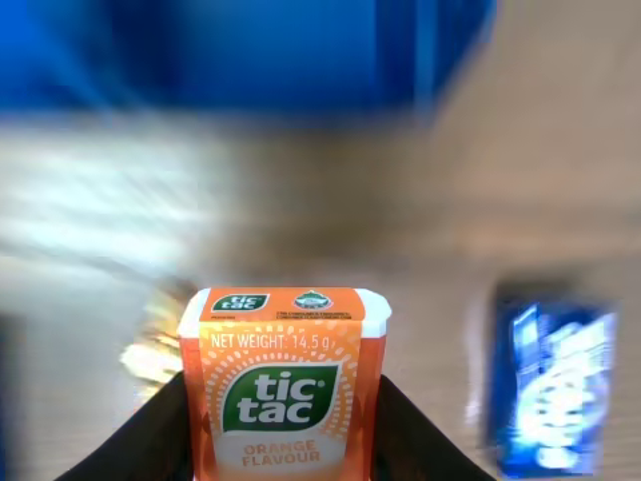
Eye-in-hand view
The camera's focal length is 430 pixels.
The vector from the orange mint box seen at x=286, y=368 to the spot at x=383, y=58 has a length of 147 millimetres.
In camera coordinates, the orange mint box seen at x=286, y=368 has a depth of 75 millimetres.
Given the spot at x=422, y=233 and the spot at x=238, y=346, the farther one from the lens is the spot at x=422, y=233.
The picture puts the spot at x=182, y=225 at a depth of 174 millimetres.
